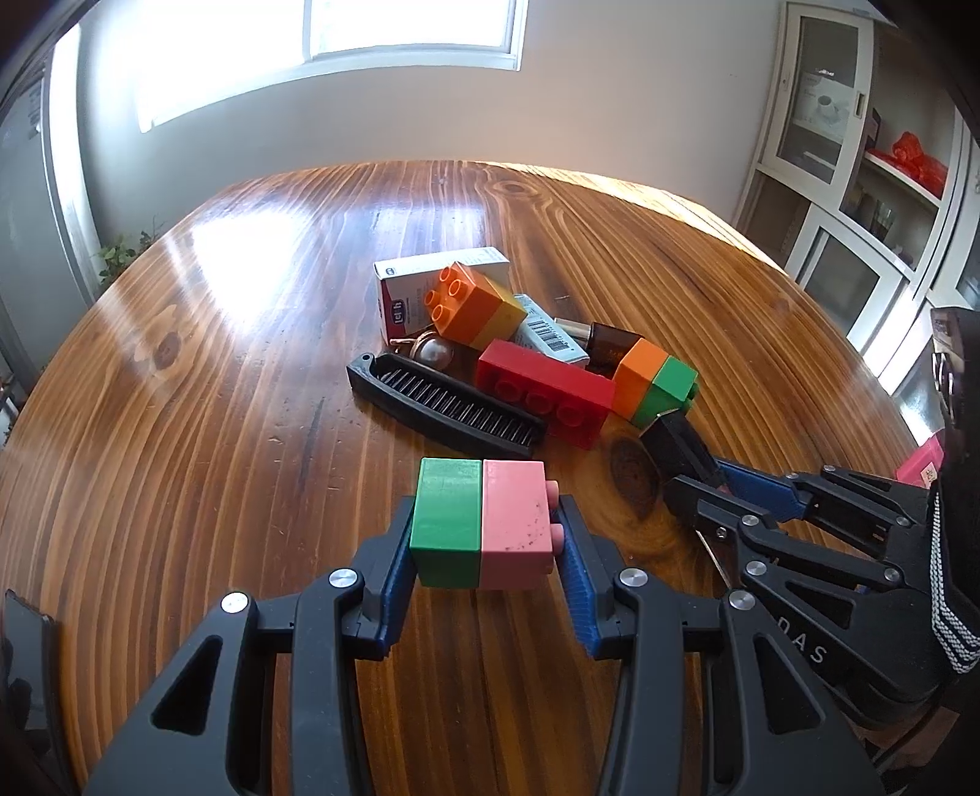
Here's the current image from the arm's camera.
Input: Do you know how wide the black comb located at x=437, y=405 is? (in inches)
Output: About 1.2 inches.
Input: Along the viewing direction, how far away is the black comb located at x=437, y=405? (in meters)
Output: About 0.173 meters.
